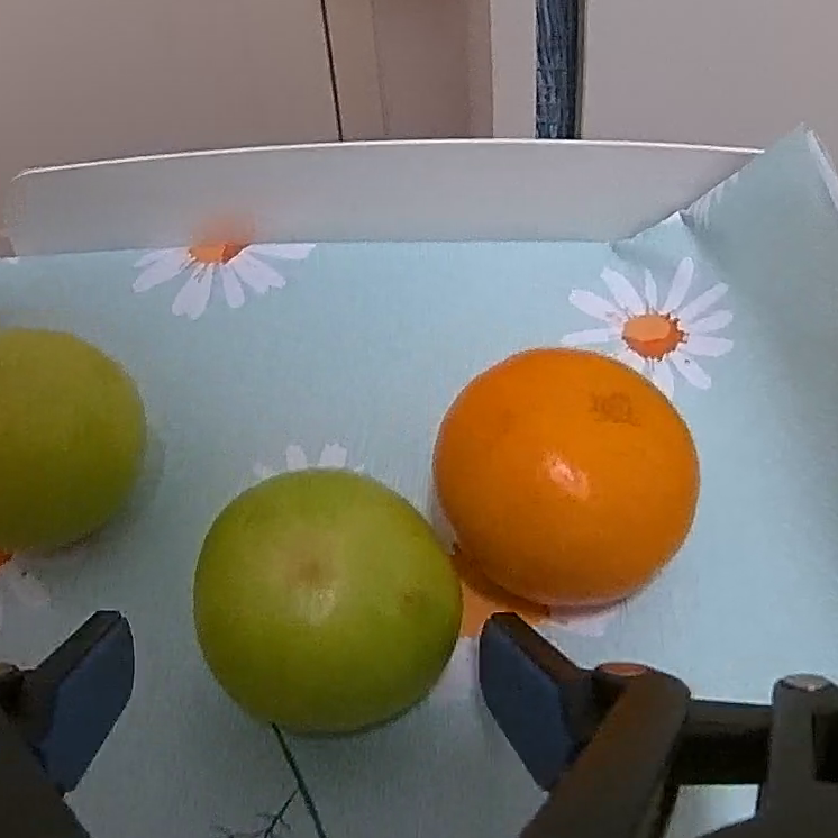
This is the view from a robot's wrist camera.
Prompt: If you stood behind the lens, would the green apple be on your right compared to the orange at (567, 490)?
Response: no

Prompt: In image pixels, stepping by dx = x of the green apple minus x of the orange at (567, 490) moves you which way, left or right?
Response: left

